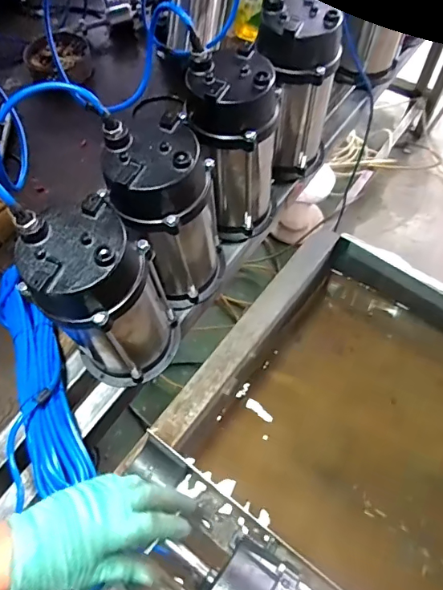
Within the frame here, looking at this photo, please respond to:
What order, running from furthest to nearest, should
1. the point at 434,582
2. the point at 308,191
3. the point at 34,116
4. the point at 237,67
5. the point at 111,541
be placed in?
the point at 308,191, the point at 34,116, the point at 434,582, the point at 237,67, the point at 111,541

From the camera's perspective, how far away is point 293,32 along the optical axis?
1.958 feet

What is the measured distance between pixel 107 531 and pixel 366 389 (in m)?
0.531

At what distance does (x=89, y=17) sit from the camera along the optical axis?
3.301 ft

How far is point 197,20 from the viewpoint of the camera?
84.6cm

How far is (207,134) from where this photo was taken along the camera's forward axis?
1.897 feet

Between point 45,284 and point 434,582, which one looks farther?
point 434,582

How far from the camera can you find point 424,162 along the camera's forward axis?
174.3 centimetres

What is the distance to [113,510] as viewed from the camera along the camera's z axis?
417 mm

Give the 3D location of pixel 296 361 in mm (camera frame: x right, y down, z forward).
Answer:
(134, 118, 825)

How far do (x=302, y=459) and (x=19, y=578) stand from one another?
0.481 meters

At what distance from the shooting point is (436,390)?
78.4cm

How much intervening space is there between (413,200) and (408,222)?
11.1 centimetres

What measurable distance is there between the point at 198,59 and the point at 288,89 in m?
0.172

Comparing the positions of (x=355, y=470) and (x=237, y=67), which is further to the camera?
(x=355, y=470)

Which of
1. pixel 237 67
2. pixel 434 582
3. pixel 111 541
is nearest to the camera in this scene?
pixel 111 541

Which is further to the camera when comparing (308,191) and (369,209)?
(369,209)

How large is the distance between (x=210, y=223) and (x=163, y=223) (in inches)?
5.18

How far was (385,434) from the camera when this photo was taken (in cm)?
76.0

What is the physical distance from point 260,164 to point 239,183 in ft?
0.142

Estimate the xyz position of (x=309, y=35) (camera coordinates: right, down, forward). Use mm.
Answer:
(114, -338, 602)

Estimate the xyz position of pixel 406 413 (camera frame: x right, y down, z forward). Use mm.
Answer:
(309, 198, 772)

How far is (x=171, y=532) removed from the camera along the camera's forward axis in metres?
0.447
